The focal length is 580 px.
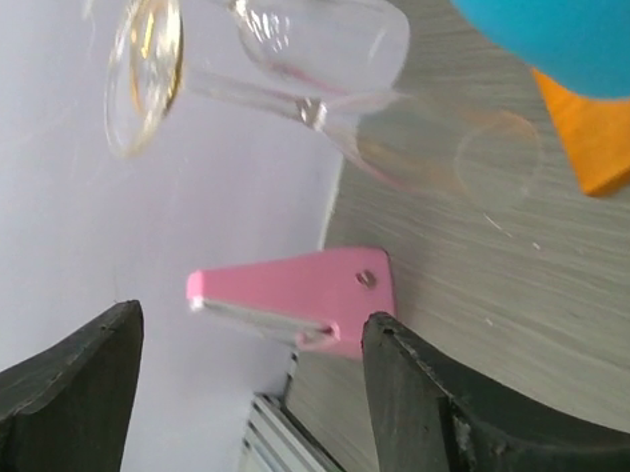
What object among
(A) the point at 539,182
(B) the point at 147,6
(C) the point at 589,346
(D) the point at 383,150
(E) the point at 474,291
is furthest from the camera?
(E) the point at 474,291

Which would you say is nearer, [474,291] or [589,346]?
[589,346]

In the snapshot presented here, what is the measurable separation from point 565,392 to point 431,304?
0.491 feet

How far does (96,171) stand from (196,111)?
13.7 centimetres

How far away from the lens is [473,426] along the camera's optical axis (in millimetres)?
78

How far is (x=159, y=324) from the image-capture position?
28.00 inches

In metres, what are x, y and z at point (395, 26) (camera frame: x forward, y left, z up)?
(0.361, -0.048, 0.128)

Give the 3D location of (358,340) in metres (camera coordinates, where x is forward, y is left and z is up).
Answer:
(0.556, -0.040, -0.101)

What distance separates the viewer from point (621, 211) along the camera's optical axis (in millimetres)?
404

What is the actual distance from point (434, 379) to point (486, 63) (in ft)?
1.58

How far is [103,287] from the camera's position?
667mm

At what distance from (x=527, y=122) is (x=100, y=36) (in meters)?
0.44

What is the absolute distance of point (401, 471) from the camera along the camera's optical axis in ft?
0.37

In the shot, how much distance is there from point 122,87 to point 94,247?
0.46 metres

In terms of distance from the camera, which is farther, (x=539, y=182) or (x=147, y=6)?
(x=539, y=182)

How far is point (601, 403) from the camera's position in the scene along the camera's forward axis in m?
0.40

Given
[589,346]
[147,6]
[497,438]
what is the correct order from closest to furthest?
[497,438], [147,6], [589,346]

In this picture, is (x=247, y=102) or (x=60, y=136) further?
(x=247, y=102)

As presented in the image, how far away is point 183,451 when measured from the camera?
2.514 feet

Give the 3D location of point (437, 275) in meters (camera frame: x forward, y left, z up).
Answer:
(0.541, -0.110, -0.037)

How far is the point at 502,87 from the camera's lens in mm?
507

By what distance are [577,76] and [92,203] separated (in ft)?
1.82

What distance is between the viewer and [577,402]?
0.41 meters
